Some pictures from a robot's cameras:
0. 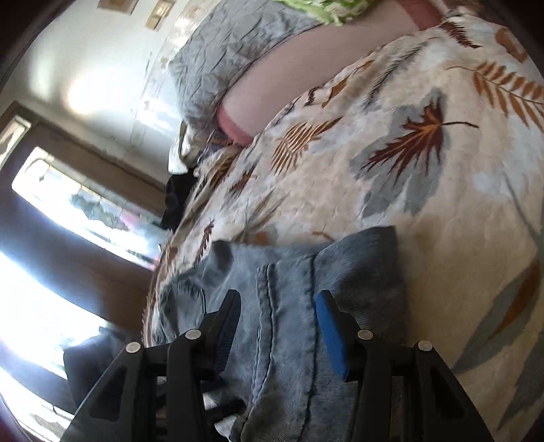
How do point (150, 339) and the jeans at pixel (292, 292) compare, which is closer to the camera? The jeans at pixel (292, 292).
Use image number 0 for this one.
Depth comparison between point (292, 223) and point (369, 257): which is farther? Point (292, 223).
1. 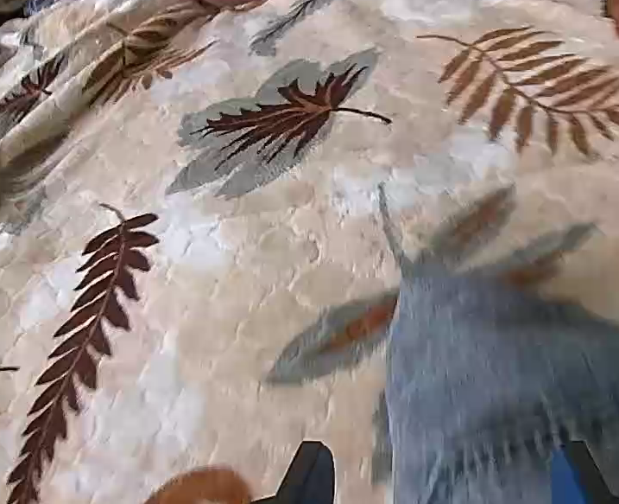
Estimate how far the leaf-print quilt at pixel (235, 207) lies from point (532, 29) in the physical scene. 10 inches.
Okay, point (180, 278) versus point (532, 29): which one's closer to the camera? Point (180, 278).
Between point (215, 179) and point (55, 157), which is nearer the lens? Point (215, 179).
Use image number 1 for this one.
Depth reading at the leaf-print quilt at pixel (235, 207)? 12 inches.
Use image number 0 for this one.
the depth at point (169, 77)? 26 inches.
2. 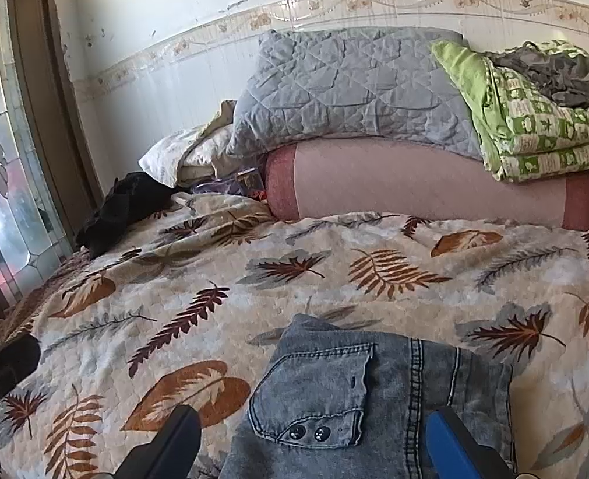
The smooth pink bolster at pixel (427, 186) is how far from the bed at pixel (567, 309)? 16 inches.
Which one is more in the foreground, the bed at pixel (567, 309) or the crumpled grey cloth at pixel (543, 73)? The bed.
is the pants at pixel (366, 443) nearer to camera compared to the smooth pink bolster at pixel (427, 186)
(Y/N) Y.
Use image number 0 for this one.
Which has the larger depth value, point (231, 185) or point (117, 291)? Point (117, 291).
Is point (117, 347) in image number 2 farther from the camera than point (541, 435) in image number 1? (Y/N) Y.
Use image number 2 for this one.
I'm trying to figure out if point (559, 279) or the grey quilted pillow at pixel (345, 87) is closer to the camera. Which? Point (559, 279).
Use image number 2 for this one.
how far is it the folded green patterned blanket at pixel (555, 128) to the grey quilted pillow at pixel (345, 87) 18 inches.
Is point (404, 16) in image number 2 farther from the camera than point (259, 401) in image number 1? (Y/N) Y.
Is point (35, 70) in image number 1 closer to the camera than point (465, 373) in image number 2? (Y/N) N.
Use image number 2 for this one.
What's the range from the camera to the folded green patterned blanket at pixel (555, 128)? 20 inches.
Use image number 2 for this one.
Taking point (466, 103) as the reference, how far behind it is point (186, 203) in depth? 11 inches.
